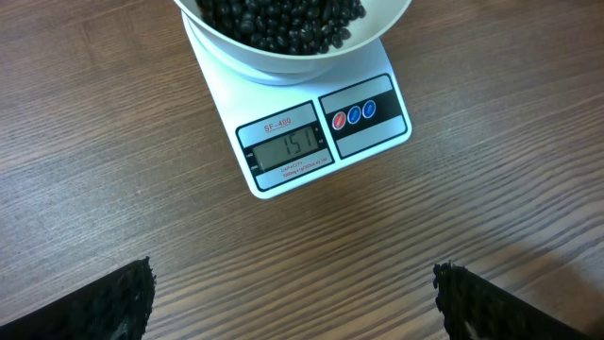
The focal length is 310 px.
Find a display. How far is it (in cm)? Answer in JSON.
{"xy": [294, 144], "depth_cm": 25.2}
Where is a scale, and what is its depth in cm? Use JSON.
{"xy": [309, 122], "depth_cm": 25.3}
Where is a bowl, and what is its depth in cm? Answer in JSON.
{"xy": [322, 61], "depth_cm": 18.4}
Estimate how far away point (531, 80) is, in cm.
31.3
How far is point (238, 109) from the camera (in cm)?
24.3
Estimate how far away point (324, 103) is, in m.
0.255
